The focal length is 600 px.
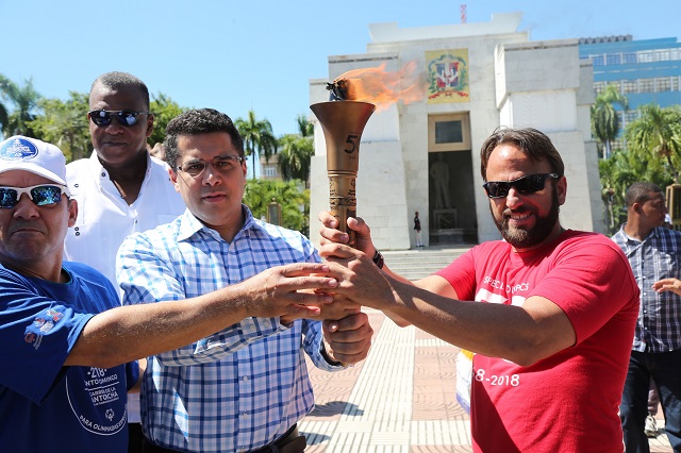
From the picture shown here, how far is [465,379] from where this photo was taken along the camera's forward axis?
112 inches

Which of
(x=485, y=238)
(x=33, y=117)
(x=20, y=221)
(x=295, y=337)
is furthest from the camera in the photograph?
(x=33, y=117)

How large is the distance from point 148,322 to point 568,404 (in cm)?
142

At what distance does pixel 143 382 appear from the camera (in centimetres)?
235

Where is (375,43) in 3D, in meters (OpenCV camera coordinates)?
(1.56, -8.26, 26.83)

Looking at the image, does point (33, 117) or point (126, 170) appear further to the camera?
point (33, 117)

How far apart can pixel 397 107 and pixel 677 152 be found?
529 inches

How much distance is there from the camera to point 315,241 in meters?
23.1

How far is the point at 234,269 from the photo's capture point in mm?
2365

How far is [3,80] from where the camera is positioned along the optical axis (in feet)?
123

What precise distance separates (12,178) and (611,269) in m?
2.08

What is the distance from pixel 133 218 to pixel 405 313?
5.91 ft

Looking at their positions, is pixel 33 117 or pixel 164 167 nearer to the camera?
pixel 164 167

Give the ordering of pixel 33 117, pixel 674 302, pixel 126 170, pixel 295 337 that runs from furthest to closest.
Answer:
pixel 33 117 → pixel 674 302 → pixel 126 170 → pixel 295 337

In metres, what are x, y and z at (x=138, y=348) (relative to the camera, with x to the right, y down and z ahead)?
(-0.61, 0.37, 1.81)

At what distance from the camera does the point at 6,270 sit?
6.22 ft

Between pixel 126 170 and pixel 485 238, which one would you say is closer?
pixel 126 170

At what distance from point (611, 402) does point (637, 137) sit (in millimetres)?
32781

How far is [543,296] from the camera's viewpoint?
1.98 m

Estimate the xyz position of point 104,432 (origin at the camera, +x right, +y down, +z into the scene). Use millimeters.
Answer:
(-786, 686, 1988)

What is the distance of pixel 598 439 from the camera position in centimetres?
203

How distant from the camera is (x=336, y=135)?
211 cm

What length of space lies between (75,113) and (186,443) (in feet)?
93.9
